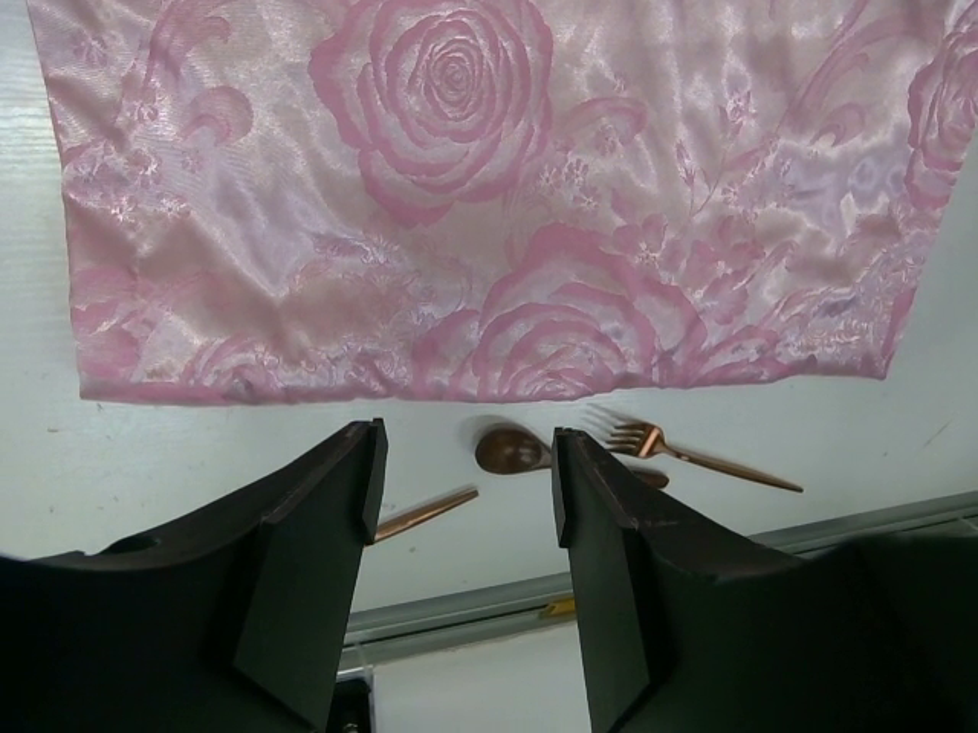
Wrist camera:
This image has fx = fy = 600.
1. From the camera's view, if the gripper moved a little leftward, would the space between it and the fork at 633,439 get larger or smaller?
larger
2. To place a caption next to the fork at 633,439 inside the gap between the fork at 633,439 and the gripper, should it sit to the left or right of the fork at 633,439?
left
